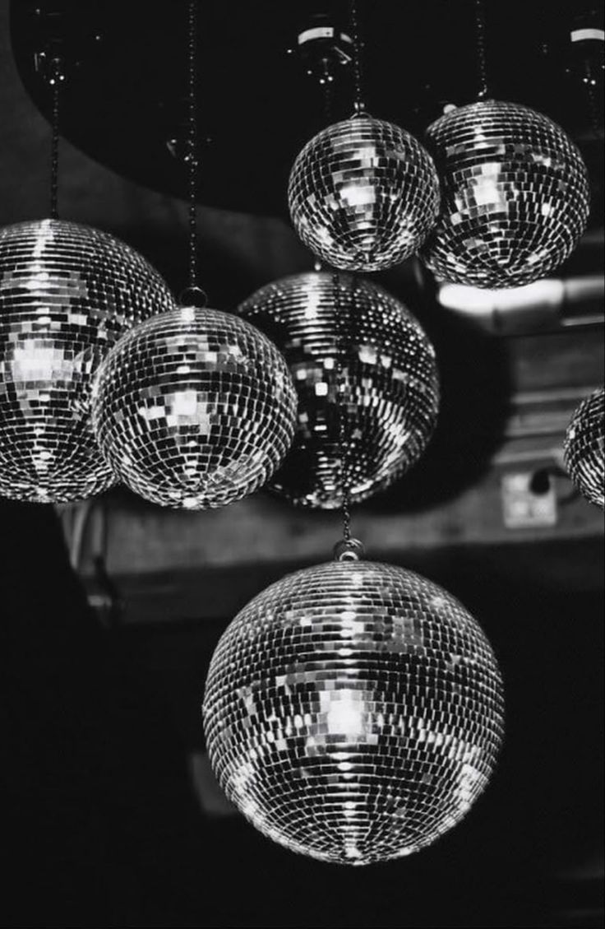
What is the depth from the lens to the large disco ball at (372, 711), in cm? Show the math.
Opposite edges: (345, 555), (345, 866)
Actual size across the line of sight ≈ 30.6 cm
Size in pixels = 866 - 555 = 311 px
Focal length ≈ 2360 px
Distance from the camera = focal length × actual size / size in pixels = 2360 × 30.6 / 311 = 232.2 cm
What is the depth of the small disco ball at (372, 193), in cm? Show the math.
Opposite edges: (365, 114), (365, 273)
Actual size across the line of sight ≈ 15.8 cm
Size in pixels = 273 - 114 = 159 px
Distance from the camera = focal length × actual size / size in pixels = 2360 × 15.8 / 159 = 234.5 cm
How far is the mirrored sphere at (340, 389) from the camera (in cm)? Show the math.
Opposite edges: (334, 273), (334, 510)
Actual size across the line of sight ≈ 25.2 cm
Size in pixels = 510 - 273 = 237 px
Distance from the camera = focal length × actual size / size in pixels = 2360 × 25.2 / 237 = 250.9 cm
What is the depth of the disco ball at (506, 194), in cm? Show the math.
Opposite edges: (501, 101), (501, 289)
Actual size across the line of sight ≈ 19.1 cm
Size in pixels = 289 - 101 = 188 px
Distance from the camera = focal length × actual size / size in pixels = 2360 × 19.1 / 188 = 239.8 cm
